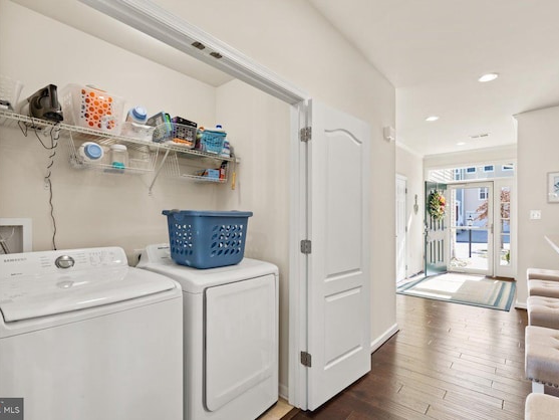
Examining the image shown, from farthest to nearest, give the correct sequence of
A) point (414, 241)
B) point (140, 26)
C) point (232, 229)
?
point (414, 241)
point (232, 229)
point (140, 26)

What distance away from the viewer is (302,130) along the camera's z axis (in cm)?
201

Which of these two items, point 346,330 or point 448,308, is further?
point 448,308

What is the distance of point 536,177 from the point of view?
3997 mm

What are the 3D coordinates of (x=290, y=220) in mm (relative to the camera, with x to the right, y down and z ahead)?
(74, 70, 2065)

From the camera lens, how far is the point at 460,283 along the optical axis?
558cm

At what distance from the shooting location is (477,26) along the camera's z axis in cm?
227

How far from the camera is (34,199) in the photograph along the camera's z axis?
175cm

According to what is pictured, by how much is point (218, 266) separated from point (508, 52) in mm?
2933

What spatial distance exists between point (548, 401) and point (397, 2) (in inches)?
87.4

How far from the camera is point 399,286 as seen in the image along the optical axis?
212 inches

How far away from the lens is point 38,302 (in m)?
1.10

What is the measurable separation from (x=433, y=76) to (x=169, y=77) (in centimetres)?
249

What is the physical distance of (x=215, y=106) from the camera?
276 cm

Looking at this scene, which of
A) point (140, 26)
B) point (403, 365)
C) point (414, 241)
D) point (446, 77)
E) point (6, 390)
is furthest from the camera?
point (414, 241)

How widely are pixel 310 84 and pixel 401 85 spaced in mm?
1702

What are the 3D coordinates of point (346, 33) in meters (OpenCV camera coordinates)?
(0.51, -1.35, 2.37)

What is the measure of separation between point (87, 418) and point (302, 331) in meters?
1.22

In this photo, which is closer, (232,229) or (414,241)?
(232,229)

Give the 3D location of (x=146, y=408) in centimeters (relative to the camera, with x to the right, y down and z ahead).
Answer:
(-56, 84, 130)

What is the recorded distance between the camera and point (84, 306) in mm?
1153

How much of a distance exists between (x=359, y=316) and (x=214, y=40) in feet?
6.83

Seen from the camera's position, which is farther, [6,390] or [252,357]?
[252,357]
